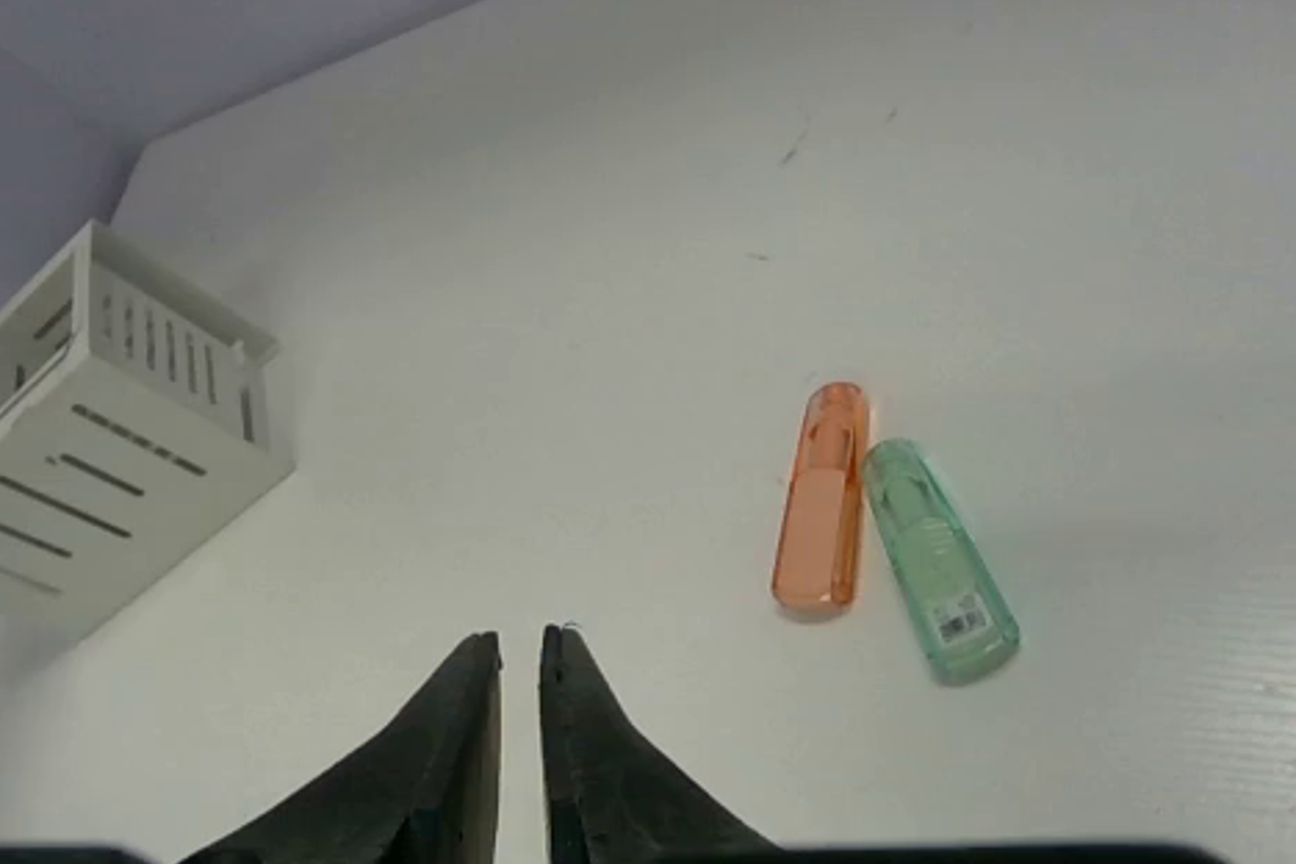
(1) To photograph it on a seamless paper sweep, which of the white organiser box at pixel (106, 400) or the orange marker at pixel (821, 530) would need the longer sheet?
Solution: the white organiser box
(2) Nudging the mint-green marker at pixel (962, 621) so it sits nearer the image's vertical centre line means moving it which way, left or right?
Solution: left
